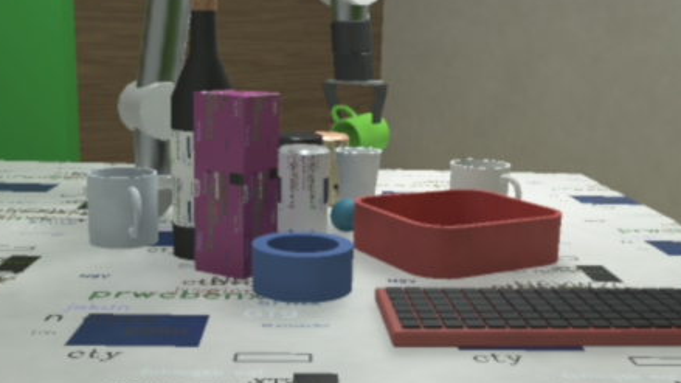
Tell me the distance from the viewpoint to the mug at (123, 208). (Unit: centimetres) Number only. 97.3
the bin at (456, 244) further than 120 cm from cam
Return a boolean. False
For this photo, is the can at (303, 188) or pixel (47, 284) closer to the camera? pixel (47, 284)
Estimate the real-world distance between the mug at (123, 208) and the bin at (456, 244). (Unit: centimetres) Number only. 40.0
